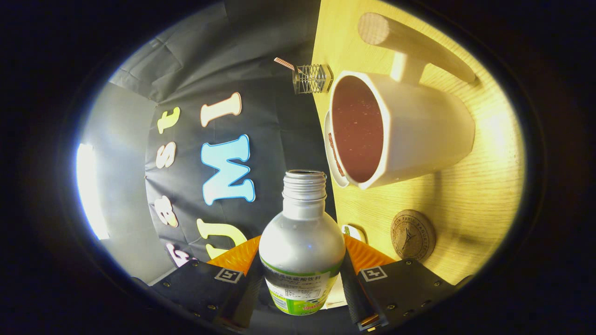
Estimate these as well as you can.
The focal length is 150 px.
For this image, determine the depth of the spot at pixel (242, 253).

approx. 3.7 inches

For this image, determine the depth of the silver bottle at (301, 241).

approx. 3.3 inches

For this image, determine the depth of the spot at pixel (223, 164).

approx. 25.8 inches

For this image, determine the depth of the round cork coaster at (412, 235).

approx. 5.3 inches

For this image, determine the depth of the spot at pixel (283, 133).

approx. 26.1 inches

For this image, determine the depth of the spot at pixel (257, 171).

approx. 25.5 inches

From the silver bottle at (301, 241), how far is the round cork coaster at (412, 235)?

approx. 5.8 inches

